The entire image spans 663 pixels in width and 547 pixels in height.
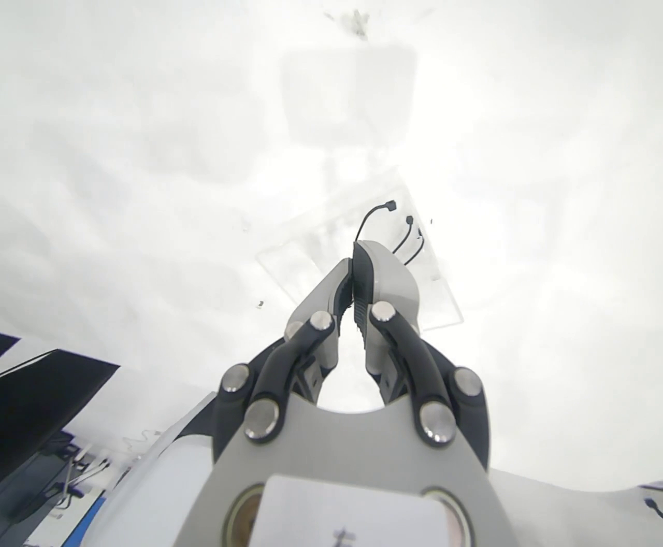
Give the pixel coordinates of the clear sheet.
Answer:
[440,305]

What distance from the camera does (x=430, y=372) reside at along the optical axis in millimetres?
66

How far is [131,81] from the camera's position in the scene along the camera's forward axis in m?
0.13

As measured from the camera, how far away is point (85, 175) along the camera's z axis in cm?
17.0

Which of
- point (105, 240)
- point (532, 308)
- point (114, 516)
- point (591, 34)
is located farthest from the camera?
point (114, 516)

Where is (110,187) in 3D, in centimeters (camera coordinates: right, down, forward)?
(-17.9, -5.1, 17.2)

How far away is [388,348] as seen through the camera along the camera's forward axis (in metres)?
0.08

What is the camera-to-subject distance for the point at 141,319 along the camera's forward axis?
256 mm

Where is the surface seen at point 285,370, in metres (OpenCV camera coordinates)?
(-0.019, 0.034, 0.067)

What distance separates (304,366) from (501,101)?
14.7 centimetres

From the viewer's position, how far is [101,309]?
255mm

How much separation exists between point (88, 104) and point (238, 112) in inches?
3.90

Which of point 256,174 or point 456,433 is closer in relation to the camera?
point 456,433

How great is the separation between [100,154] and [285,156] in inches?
5.25

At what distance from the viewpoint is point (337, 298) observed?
9.6cm

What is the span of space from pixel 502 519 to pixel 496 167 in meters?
0.14

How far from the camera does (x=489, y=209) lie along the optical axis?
0.14m

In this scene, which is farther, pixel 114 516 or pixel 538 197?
pixel 114 516
